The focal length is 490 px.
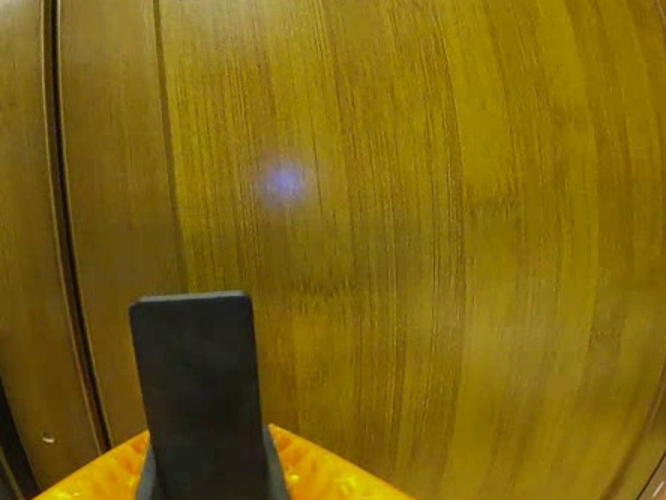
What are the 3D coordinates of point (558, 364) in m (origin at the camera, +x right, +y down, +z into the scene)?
(0.095, 0.053, 0.178)

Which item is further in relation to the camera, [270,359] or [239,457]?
[270,359]

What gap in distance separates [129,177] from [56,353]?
70 millimetres

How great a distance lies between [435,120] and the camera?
0.144 meters

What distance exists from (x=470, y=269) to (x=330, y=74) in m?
0.084

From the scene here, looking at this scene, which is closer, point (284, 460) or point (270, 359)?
point (284, 460)

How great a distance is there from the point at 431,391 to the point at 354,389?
1.15 inches

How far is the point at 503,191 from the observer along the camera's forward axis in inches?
6.07

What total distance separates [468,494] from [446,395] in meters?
0.070

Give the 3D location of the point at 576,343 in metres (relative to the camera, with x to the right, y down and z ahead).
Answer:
(0.103, 0.044, 0.178)

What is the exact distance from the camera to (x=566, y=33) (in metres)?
0.155

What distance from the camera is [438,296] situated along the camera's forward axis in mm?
158

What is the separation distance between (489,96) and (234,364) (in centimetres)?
12.0

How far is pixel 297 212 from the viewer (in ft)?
0.474

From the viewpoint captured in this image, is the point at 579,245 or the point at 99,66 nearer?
the point at 99,66

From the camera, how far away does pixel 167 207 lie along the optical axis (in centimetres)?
13.4

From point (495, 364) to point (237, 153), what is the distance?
0.125 m

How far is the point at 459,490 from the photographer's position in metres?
0.184

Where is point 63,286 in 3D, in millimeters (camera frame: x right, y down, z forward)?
(-81, 14, 130)

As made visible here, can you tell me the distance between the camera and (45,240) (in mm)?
126

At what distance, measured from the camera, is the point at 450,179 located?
150 mm
